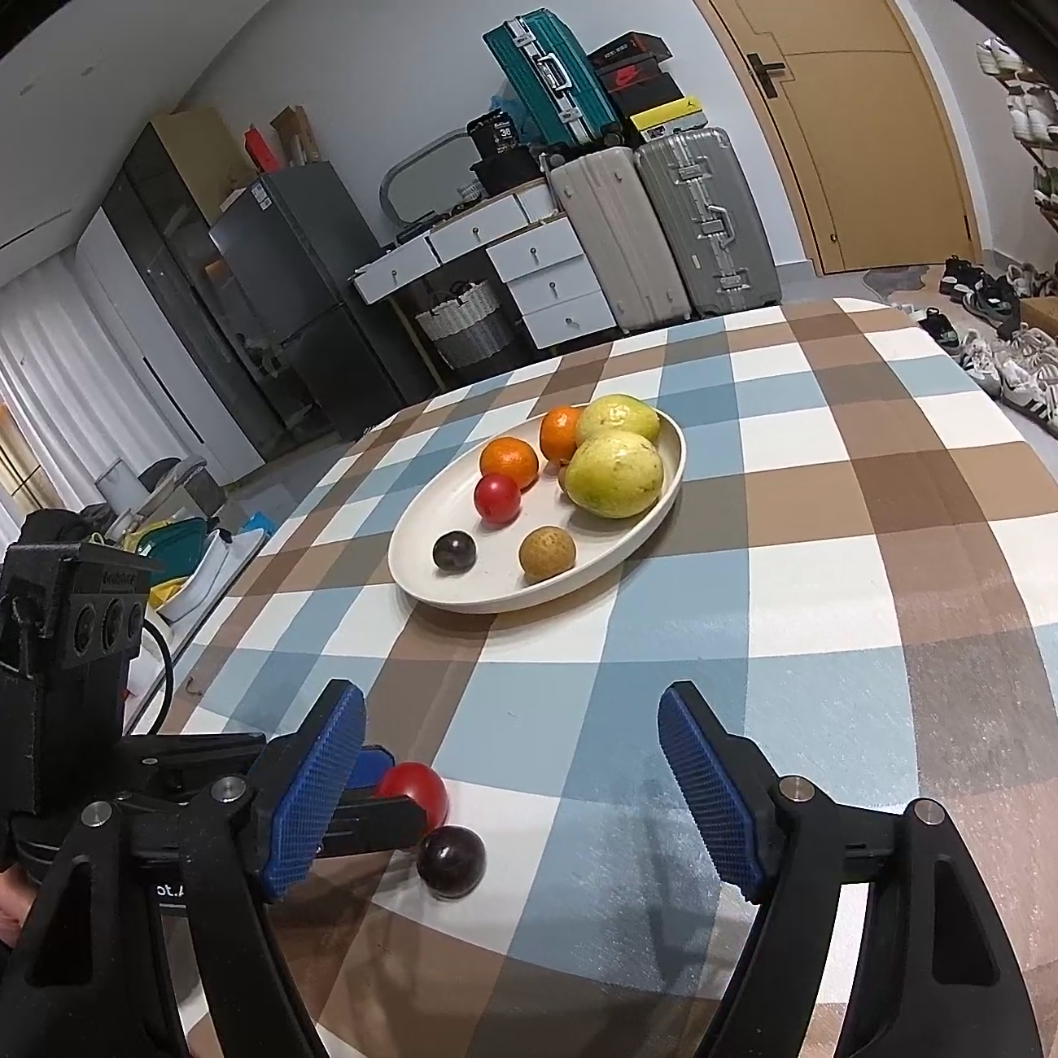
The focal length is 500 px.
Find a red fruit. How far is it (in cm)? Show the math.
Position in the image: (495, 494)
Edges: (497, 474), (497, 524)
Size in pixels = 524 - 474 = 50 px
True size ≈ 3.6 cm
Depth = focal length * true size / size in pixels = 500 * 3.6 / 50 = 36.0 cm
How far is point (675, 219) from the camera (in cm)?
152.1
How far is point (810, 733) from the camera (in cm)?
16.5
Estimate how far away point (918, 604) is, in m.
0.174
